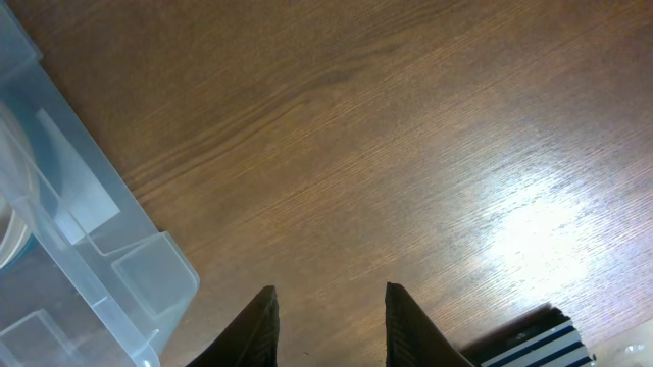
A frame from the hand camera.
end effector lateral offset to the container at pixel [64, 210] - Left by 10.6 inches.
the container at pixel [64, 210] offset from the fingertips along pointing direction - 8.8 inches.
